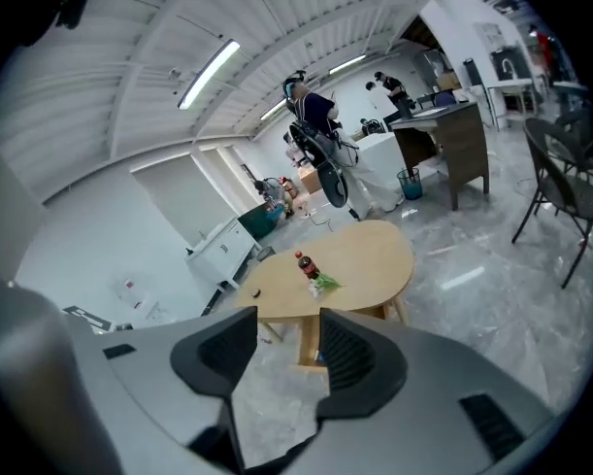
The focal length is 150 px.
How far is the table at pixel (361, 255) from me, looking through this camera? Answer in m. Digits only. 0.60
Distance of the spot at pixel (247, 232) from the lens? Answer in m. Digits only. 2.58
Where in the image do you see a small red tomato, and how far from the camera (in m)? No small red tomato in view.
